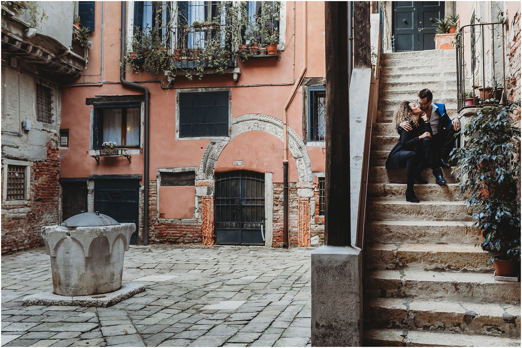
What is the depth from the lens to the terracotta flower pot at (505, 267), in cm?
348.8
